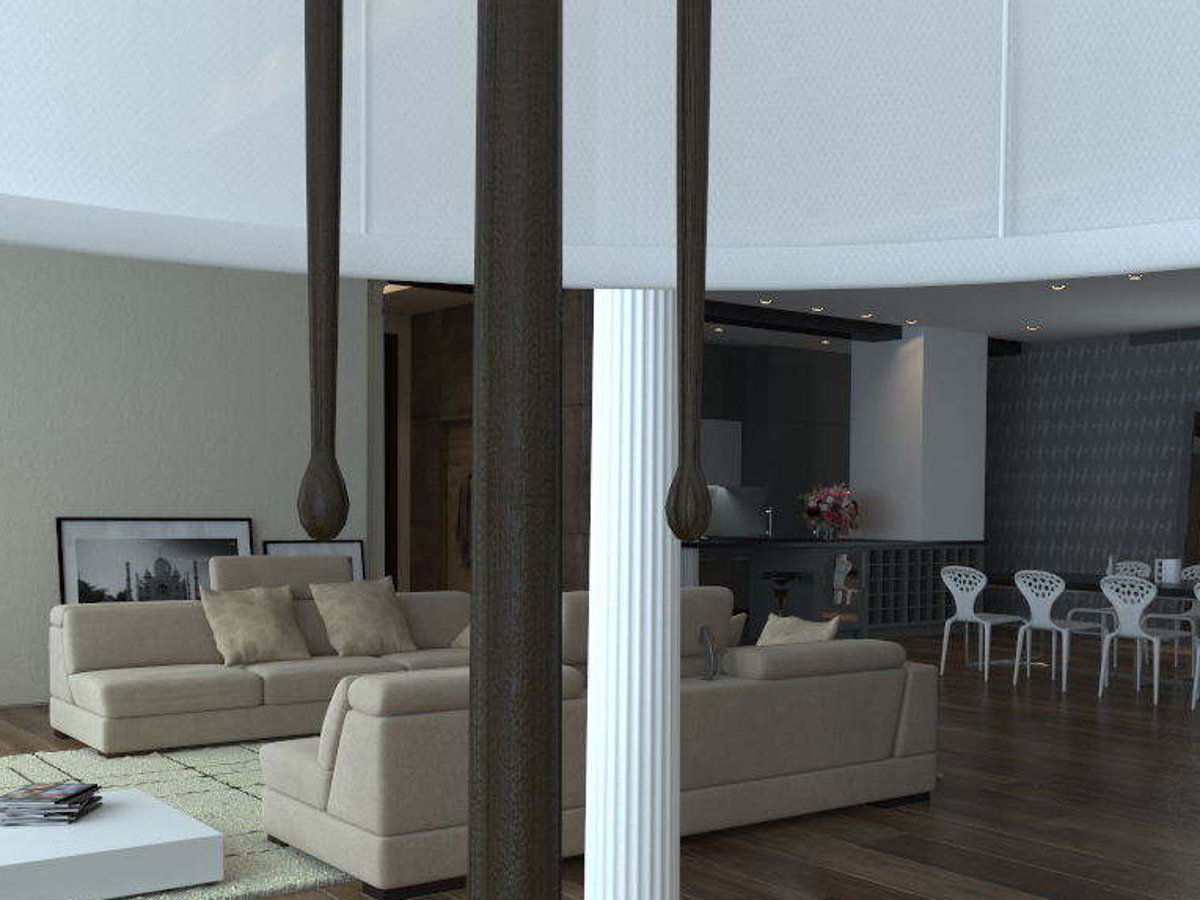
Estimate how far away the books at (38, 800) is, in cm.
471.4
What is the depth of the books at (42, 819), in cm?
471.6
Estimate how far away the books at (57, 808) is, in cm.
471.7
